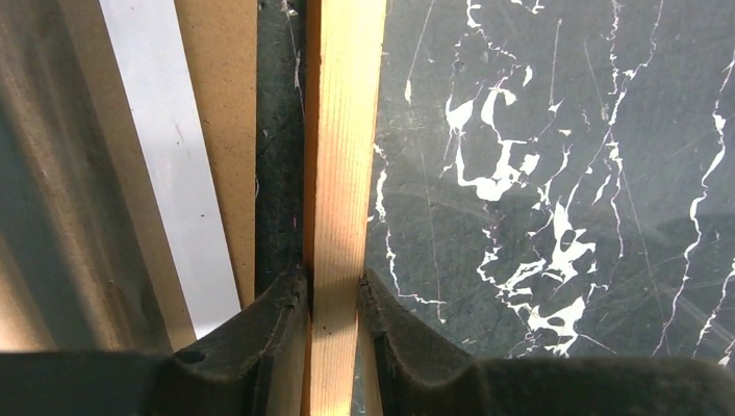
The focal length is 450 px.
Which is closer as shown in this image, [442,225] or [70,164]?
[70,164]

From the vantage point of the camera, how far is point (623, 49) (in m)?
0.150

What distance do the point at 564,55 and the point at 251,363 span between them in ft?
0.432

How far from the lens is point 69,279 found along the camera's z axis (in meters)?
0.126

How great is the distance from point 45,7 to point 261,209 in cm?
7.3

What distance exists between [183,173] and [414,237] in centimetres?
8.0

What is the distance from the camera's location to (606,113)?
159mm

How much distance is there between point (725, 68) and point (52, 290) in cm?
23.3

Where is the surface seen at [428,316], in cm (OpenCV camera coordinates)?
(2.4, 4.3, 17.8)

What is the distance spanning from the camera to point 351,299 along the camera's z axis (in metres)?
0.140

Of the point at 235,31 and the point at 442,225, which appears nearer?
the point at 235,31

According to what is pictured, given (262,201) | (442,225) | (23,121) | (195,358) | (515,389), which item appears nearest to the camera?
(515,389)

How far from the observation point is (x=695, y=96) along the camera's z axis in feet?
0.545

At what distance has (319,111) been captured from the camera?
0.370ft

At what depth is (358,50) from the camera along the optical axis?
0.356 ft

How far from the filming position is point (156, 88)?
11.0 cm

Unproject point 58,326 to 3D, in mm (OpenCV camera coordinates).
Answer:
(-96, 37, 131)

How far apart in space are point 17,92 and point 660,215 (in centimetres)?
22.3

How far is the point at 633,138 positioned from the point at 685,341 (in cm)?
13.2

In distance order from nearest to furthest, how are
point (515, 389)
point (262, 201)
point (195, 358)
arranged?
point (515, 389), point (195, 358), point (262, 201)

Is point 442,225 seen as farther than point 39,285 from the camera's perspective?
Yes

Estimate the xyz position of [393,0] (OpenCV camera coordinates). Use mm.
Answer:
(7, -56, 123)

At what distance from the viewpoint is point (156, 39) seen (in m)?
0.106
